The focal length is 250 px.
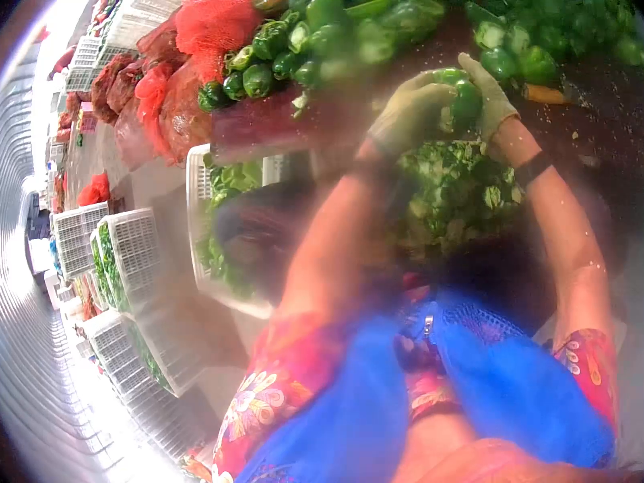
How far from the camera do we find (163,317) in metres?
1.04

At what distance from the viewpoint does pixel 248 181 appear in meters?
0.67

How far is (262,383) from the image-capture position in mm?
183

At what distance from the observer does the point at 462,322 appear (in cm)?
23.6

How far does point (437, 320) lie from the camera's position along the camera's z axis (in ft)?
0.80

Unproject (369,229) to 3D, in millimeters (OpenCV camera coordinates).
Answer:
(53, -13, 274)

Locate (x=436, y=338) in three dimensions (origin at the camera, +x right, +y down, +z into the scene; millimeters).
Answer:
(112, 97, 213)

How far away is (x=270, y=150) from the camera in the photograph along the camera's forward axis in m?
0.49

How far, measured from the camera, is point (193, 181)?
0.73 metres

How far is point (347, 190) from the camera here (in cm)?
30.2

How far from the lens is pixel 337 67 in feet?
1.23

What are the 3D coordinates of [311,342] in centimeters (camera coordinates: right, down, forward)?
(-1.1, 9.5, 22.1)
